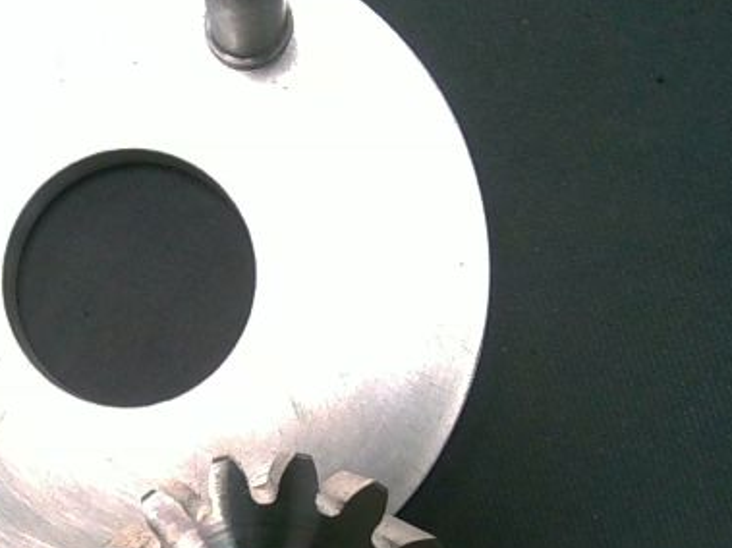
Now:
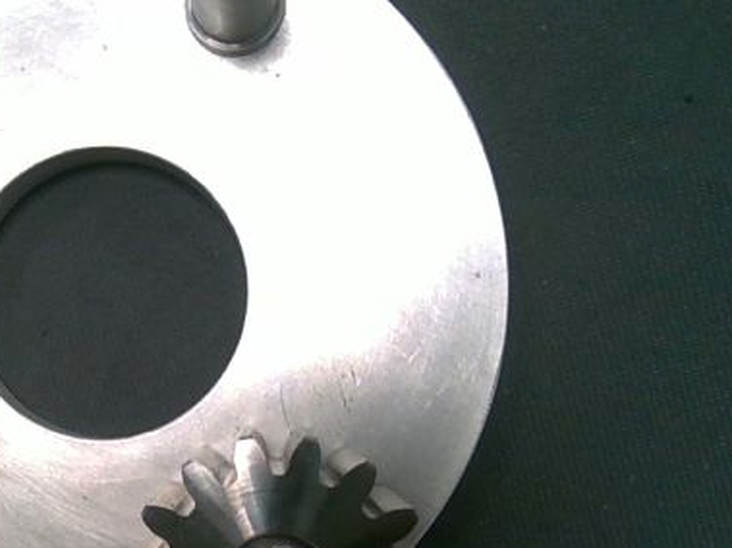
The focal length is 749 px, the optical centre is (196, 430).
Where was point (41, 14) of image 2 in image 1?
[75, 32]
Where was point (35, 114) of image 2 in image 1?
[72, 120]
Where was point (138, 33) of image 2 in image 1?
[161, 44]
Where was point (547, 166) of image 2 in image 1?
[533, 146]
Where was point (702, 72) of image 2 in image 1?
[671, 55]
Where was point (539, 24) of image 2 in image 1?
[521, 19]
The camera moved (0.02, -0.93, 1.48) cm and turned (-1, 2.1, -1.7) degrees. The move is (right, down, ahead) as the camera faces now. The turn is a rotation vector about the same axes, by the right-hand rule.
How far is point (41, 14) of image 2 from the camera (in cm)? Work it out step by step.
Same point in image 1: (75, 32)
Lens distortion: small
Without the rotation = (75, 32) rotated by (1, -2.1, 1.7) degrees = (58, 9)
Disparity in x = 58 - 41 = 17 px
Pixels from centre = 58 - 196 = -138 px
Depth = (focal length × move right - pixels from centre × move ahead) / disparity = (749 × 0.02 - (-138) × 1.48) / 17 = (14.98 - (-204.24)) / 17 = 219.22 / 17 = 12.9 cm
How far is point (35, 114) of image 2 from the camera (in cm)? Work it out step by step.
Same point in image 1: (72, 120)
Lens distortion: small
Without the rotation = (72, 120) rotated by (1, -2.1, 1.7) degrees = (52, 98)
Disparity in x = 52 - 35 = 17 px
Pixels from centre = 52 - 196 = -144 px
Depth = (focal length × move right - pixels from centre × move ahead) / disparity = (749 × 0.02 - (-144) × 1.48) / 17 = (14.98 - (-213.12)) / 17 = 228.1 / 17 = 13.4 cm
